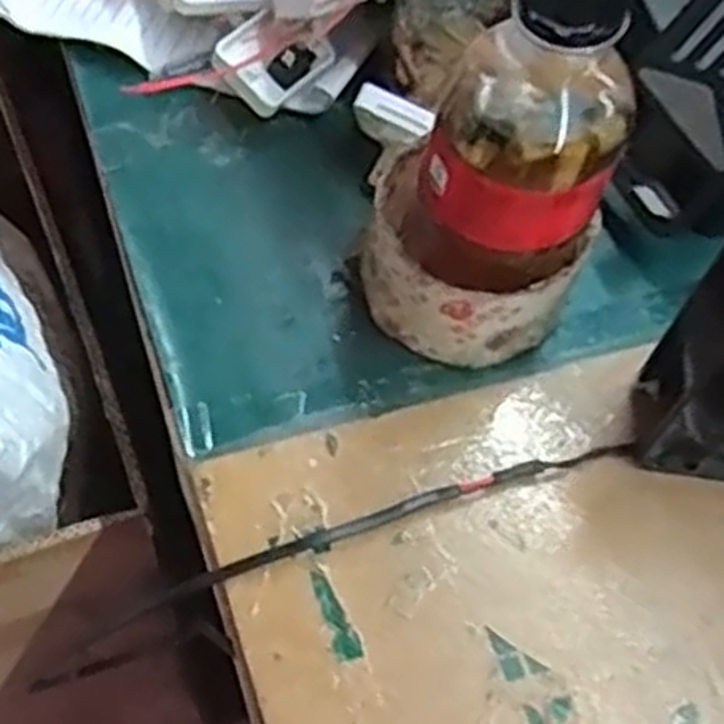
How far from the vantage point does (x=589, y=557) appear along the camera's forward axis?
38.2cm

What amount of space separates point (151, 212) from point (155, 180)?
0.018m

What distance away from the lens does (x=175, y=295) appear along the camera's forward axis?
420 millimetres

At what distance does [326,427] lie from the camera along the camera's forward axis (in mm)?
400

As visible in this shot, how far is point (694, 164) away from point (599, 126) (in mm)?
111

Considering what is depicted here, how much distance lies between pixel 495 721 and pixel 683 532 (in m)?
0.102

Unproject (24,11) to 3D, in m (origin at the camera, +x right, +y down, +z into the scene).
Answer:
(-0.161, -0.166, 0.479)

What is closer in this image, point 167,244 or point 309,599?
point 309,599

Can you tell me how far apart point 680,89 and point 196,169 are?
19.8cm

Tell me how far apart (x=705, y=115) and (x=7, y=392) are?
0.969 ft

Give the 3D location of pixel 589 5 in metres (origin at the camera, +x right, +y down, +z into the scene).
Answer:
(0.061, -0.097, 0.300)

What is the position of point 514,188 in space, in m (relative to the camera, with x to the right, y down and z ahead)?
(0.047, -0.054, 0.339)

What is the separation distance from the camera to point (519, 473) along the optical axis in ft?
1.282

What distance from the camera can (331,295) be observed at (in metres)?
0.433

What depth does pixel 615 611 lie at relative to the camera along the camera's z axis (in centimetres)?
37.3

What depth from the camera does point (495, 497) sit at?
38.8 centimetres

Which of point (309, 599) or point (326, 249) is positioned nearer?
point (309, 599)

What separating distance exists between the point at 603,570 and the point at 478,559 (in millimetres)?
45

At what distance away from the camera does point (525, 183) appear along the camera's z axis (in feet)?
1.104

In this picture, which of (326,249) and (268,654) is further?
(326,249)

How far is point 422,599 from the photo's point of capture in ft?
1.211
